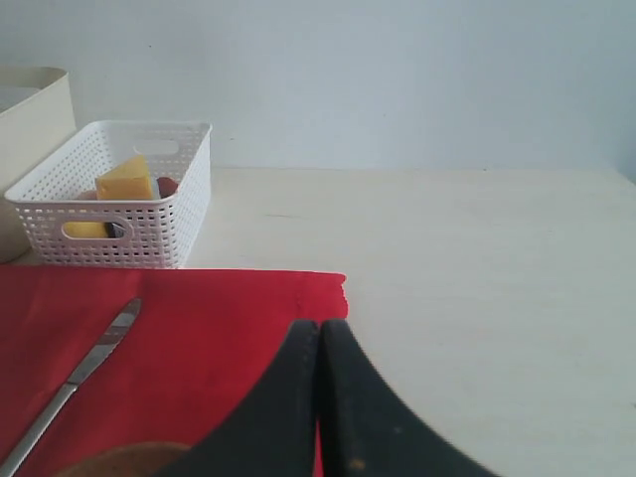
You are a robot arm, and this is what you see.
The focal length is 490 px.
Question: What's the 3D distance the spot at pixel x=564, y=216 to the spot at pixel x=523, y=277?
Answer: Approx. 15.6cm.

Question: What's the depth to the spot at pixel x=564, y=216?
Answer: Approx. 59.2cm.

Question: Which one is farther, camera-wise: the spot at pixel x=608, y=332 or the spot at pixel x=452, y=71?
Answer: The spot at pixel x=452, y=71.

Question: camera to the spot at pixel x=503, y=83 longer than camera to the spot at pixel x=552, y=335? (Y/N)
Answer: Y.

